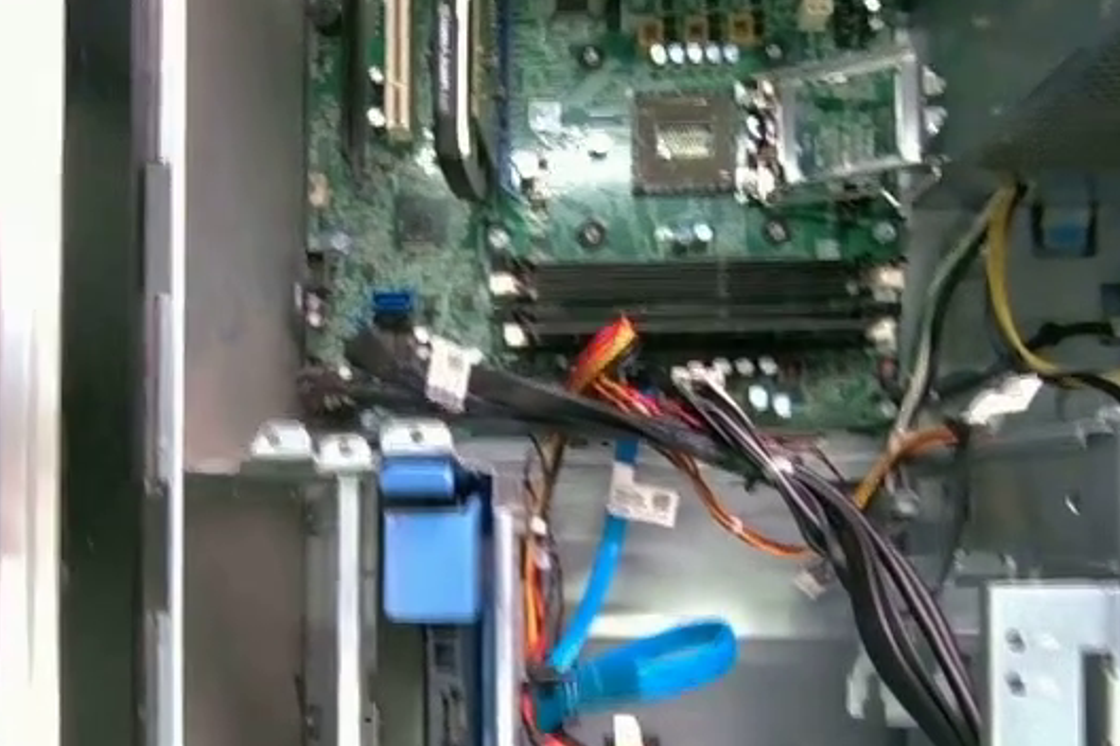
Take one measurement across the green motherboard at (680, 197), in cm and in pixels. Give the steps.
Physical span ≈ 23.6 cm
Edges: (311, 195), (892, 199)
Apparent span = √((892 - 311)² + (199 - 195)²) = 581 px
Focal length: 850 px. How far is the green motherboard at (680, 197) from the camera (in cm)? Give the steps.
Depth = focal length · physical span / apparent span = 850 · 23.6 / 581 = 34.5 cm
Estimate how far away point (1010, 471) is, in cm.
25.0
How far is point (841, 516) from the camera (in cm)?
27.0
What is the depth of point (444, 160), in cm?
28.6
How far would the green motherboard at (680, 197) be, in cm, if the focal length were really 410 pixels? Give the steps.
Depth = focal length · physical span / apparent span = 410 · 23.6 / 581 = 16.7 cm
